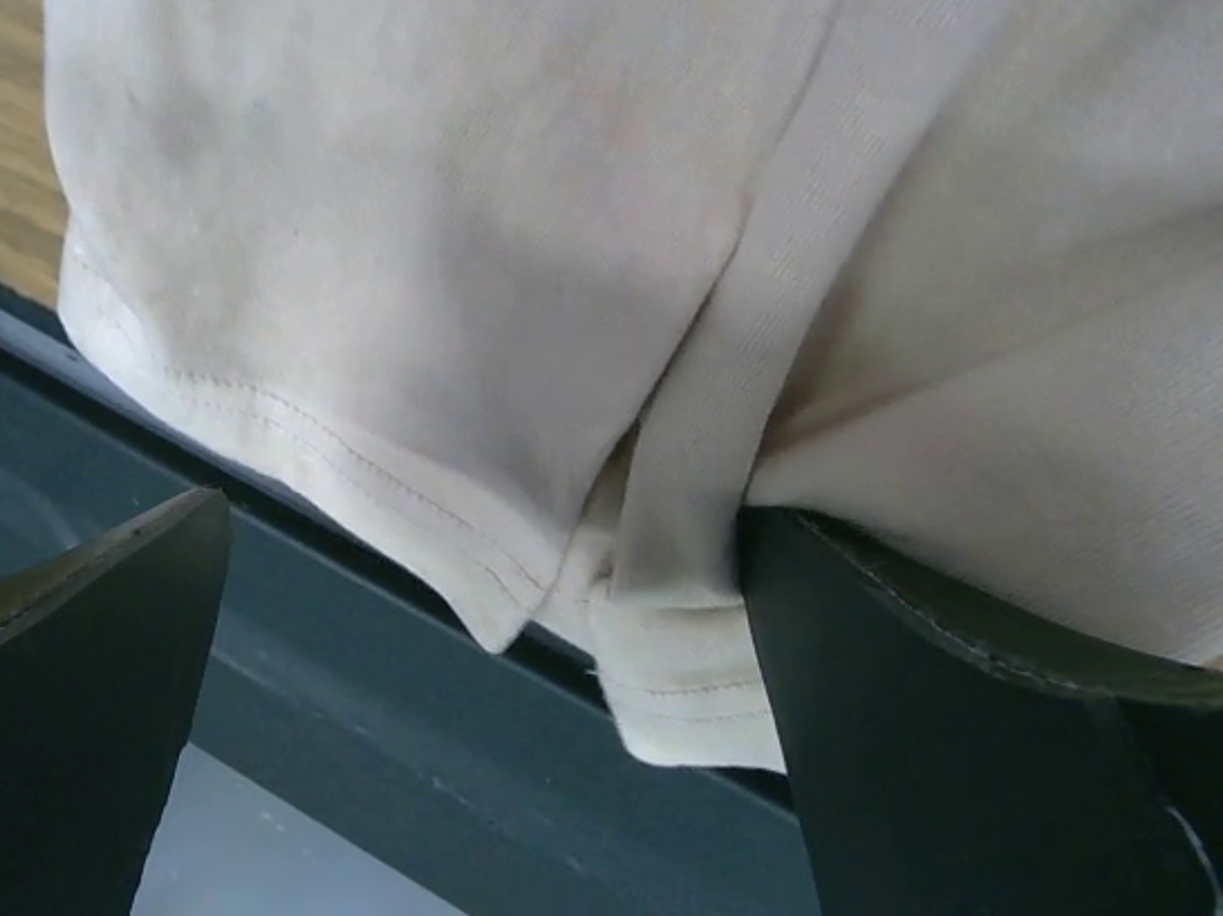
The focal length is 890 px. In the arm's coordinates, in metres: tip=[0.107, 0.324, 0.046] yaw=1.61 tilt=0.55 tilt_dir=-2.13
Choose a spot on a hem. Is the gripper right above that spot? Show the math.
Hem: at (464, 522)
Spot straight below the gripper: (508, 470)
Error right in the image: about -0.007 m
Error up in the image: about -0.012 m
Image right, in the arm's axes = (cos(yaw), sin(yaw)) = (cos(1.61), sin(1.61)) = (-0.039, 0.999)
Image up, in the arm's axes = (-sin(yaw), cos(yaw)) = (-0.999, -0.039)
Move = error right * image right + error up * image up = -0.007 * (-0.039, 0.999) + (-0.012) * (-0.999, -0.039) = (0.012, -0.007) m
Goal = tip + move = (0.107, 0.324) + (0.012, -0.007) = (0.119, 0.317) m
Length of the move = sqrt(0.012^2 + (-0.007)^2) = 0.014 m
Lined up (within 0.02 m)? 0.014 < 0.02, so yes
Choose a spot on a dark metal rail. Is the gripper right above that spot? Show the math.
Dark metal rail: at (352, 724)
Spot straight below the gripper: (508, 470)
Error right in the image: about -0.056 m
Error up in the image: about -0.114 m
Image right, in the arm's axes = (cos(yaw), sin(yaw)) = (cos(1.61), sin(1.61)) = (-0.039, 0.999)
Image up, in the arm's axes = (-sin(yaw), cos(yaw)) = (-0.999, -0.039)
Move = error right * image right + error up * image up = -0.056 * (-0.039, 0.999) + (-0.114) * (-0.999, -0.039) = (0.116, -0.051) m
Goal = tip + move = (0.107, 0.324) + (0.116, -0.051) = (0.223, 0.273) m
Length of the move = sqrt(0.116^2 + (-0.051)^2) = 0.127 m
Lined up (within 0.02 m)? 0.127 >= 0.02, so no
